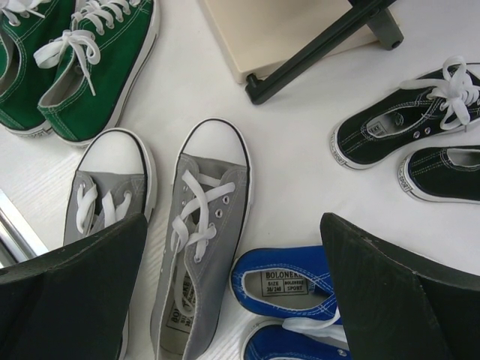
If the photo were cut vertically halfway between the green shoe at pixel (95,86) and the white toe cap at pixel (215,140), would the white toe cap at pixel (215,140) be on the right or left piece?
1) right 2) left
1) right
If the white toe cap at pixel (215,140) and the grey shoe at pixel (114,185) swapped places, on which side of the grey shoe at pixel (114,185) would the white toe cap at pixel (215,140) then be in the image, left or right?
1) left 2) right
1) left
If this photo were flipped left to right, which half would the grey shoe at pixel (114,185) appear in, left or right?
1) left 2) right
2) right
